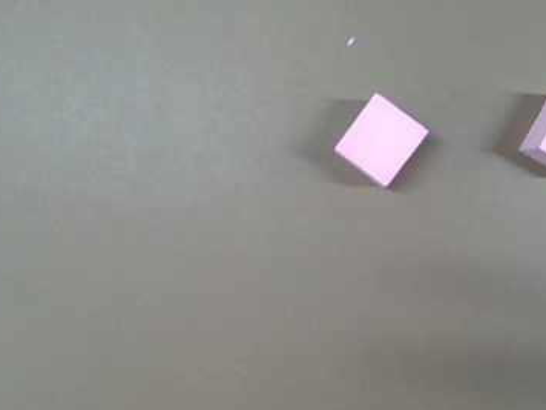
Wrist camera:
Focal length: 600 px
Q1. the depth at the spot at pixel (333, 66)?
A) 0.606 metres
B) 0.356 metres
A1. A)

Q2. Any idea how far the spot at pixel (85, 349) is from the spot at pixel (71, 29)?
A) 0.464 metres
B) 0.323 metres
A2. B)

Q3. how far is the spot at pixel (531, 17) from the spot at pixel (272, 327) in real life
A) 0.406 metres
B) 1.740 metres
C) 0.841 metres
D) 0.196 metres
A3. A)

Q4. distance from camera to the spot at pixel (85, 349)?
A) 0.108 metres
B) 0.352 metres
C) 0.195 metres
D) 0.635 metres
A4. D)

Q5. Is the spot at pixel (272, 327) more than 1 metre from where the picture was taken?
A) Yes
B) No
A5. B)

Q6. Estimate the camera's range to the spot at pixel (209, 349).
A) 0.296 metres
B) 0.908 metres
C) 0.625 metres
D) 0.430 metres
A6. C)

